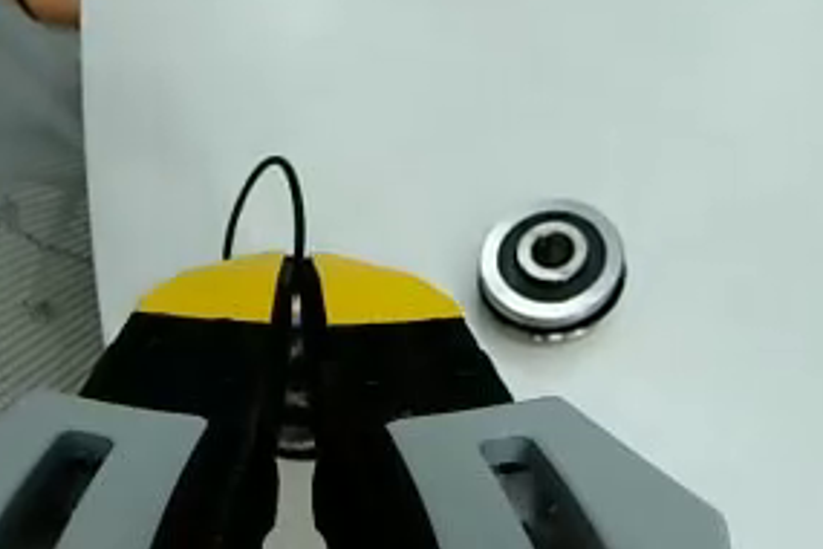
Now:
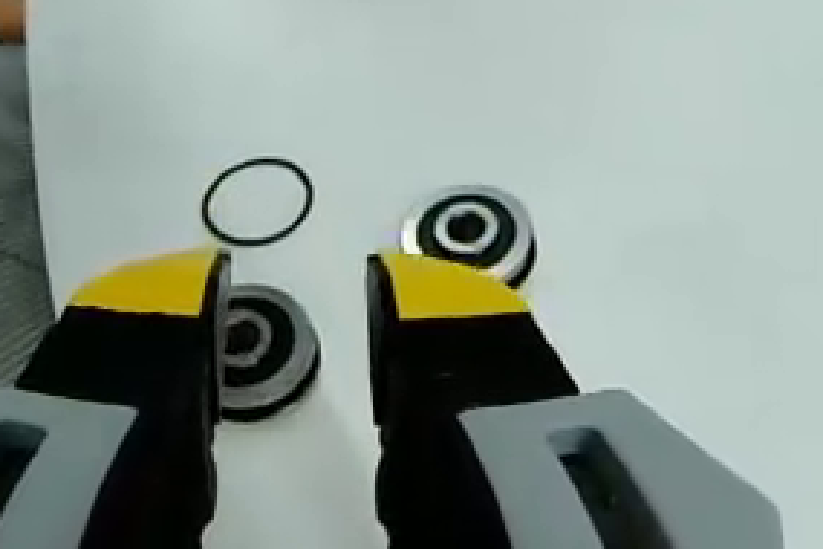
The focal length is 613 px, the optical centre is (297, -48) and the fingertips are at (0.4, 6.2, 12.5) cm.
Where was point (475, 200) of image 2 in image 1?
[563, 219]
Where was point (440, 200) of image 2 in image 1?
[525, 218]
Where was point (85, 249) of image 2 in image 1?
[139, 255]
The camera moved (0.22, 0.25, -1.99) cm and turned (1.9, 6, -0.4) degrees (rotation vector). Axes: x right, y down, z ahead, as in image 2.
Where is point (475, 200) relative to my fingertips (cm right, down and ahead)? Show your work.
In image 1: (563, 219)
Lens distortion: too large to triangulate
Estimated depth ≈ 17.9 cm
Right of the camera ≈ 5.7 cm
Down from the camera ≈ 7.9 cm
Offset = (right, down, depth) - fingertips = (5.7, 7.9, 17.9) - (0.4, 6.2, 12.5) = (5.3, 1.7, 5.4) cm
Between the fingers? no
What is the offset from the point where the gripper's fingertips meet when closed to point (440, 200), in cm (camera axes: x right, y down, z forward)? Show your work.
In image 1: (525, 218)
Lens distortion: too large to triangulate
Estimated depth ≈ 18.4 cm
Right of the camera ≈ 4.6 cm
Down from the camera ≈ 8.1 cm
Offset = (right, down, depth) - fingertips = (4.6, 8.1, 18.4) - (0.4, 6.2, 12.5) = (4.2, 1.9, 5.9) cm
Between the fingers? no
